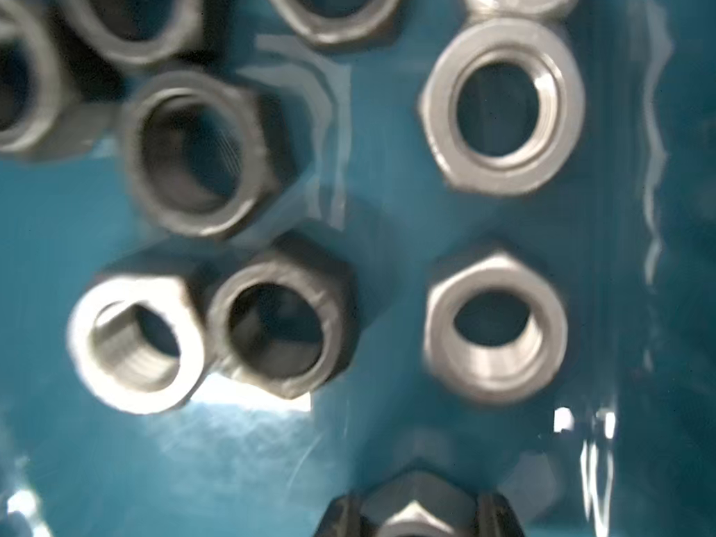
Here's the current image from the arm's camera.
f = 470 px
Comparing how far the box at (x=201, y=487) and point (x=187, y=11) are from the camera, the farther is the box at (x=201, y=487).
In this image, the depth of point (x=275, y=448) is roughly 10.1 centimeters.
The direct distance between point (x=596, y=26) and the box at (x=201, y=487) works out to 11.4 centimeters.
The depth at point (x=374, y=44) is 7.3 centimeters.
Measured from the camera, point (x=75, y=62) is 8.0 centimeters away.
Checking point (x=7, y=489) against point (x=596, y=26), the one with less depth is point (x=596, y=26).
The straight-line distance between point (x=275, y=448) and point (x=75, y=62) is 7.4 centimeters.
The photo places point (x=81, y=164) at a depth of 9.1 centimeters.
